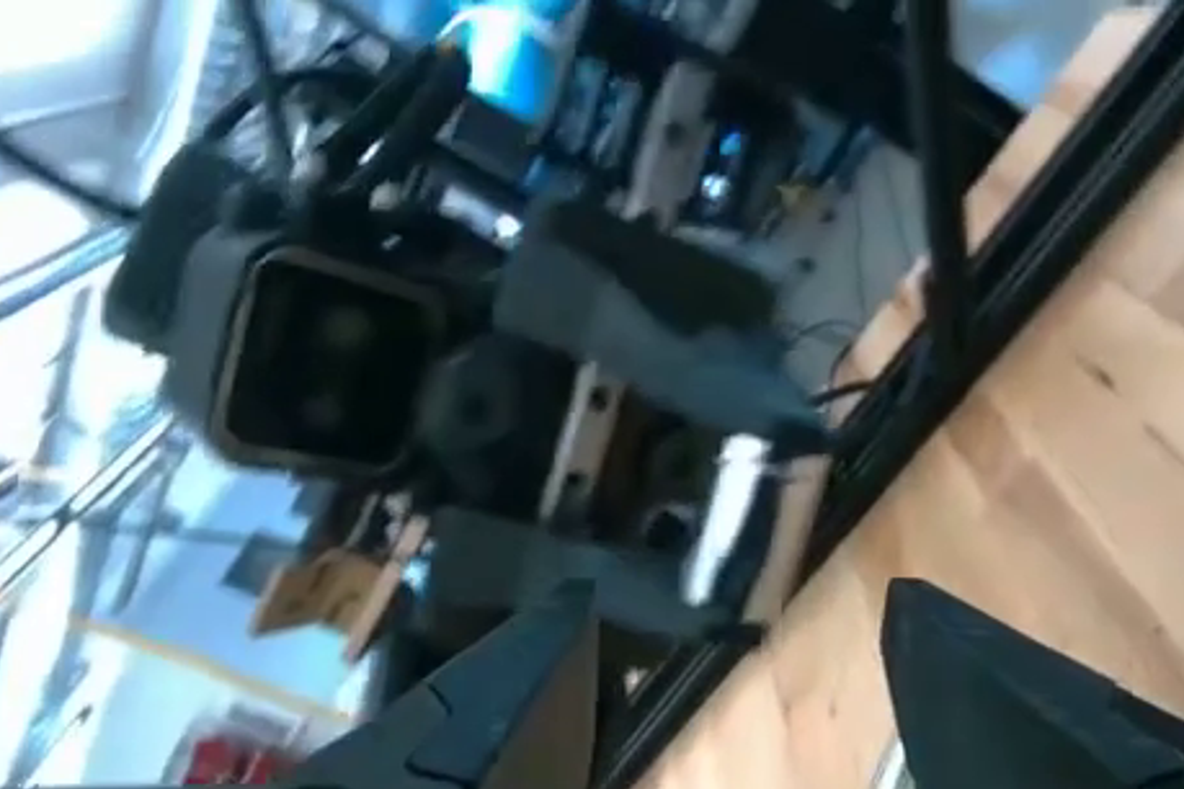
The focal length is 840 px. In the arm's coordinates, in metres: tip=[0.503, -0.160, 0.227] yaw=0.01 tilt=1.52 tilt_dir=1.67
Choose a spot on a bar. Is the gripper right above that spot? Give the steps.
Bar: pixel (736, 519)
Where the gripper would land: right of the picture
Offset right in the picture ≈ 0.004 m
Offset up in the picture ≈ 0.016 m
Picture right, in the arm's axes = (cos(yaw), sin(yaw)) = (cos(0.01), sin(0.01)) = (1.000, 0.010)
Picture up, in the arm's axes = (-sin(yaw), cos(yaw)) = (-0.010, 1.000)
Move = offset right * picture right + offset up * picture up = 0.004 * (1.000, 0.010) + 0.016 * (-0.010, 1.000) = (0.004, 0.016) m
Goal = tip + move = (0.503, -0.160) + (0.004, 0.016) = (0.507, -0.144) m
Length of the move = sqrt(0.004^2 + 0.016^2) = 0.016 m
Lined up (within 0.02 m)? 0.016 < 0.02, so yes
